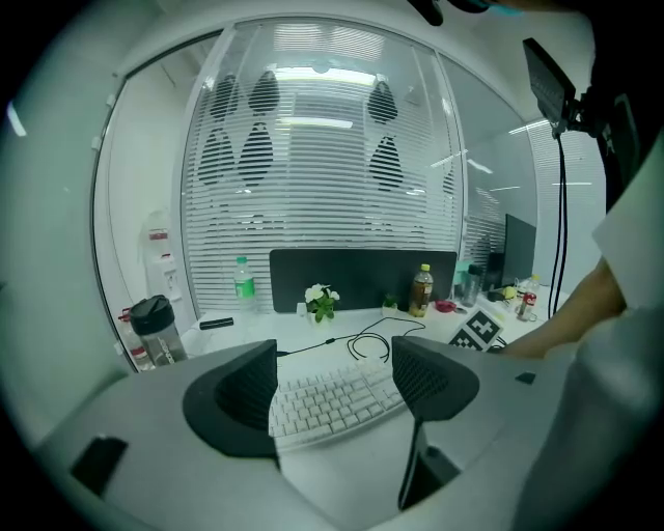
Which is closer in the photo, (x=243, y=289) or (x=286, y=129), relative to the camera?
(x=243, y=289)

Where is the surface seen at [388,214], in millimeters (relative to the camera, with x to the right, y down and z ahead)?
(225, -204, 596)

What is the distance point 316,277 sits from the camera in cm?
53.7

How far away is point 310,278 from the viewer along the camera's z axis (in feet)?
1.752

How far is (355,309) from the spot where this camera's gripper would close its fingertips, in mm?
504

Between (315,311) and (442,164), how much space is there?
84.6 centimetres

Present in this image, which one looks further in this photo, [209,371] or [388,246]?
[388,246]

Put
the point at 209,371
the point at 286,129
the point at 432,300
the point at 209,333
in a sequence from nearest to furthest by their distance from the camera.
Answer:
the point at 209,371 < the point at 209,333 < the point at 286,129 < the point at 432,300

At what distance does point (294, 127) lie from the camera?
1.582ft

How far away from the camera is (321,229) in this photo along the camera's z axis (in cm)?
56.9

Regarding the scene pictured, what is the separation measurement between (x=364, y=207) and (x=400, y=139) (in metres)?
0.368

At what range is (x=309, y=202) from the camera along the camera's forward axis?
54.7cm

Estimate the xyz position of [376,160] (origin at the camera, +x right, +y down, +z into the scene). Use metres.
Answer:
(0.174, -0.421, 0.551)

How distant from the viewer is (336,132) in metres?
0.509

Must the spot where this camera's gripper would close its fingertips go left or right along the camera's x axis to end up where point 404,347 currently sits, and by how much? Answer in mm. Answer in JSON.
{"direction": "right", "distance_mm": 30}

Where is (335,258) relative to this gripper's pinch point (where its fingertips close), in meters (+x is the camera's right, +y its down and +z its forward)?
(0.002, -0.073, 0.422)

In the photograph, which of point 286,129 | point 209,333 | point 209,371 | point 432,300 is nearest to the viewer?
point 209,371

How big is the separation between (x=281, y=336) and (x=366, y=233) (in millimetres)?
473

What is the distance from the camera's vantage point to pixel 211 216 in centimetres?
48.8

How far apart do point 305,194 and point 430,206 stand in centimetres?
53.8

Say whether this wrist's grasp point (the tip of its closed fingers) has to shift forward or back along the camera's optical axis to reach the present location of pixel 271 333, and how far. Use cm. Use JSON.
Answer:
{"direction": "forward", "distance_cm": 34.2}

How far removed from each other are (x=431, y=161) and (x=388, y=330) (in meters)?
0.746

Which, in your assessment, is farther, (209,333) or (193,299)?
(193,299)

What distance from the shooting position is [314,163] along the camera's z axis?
20.62 inches

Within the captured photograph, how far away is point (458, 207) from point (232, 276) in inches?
41.13

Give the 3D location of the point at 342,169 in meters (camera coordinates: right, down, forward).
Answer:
(0.039, -0.363, 0.543)

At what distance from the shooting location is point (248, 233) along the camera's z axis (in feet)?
1.726
